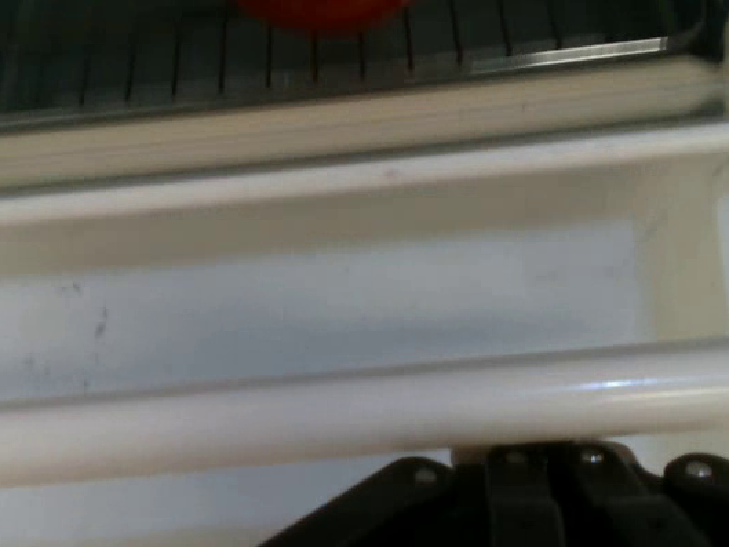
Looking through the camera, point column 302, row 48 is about 18 in away.
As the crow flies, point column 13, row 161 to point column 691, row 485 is 16 in.
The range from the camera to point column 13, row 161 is 17 in.
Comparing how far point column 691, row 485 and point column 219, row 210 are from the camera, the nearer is point column 691, row 485.
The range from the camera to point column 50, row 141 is 17 in.
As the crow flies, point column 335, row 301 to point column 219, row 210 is 3 in.
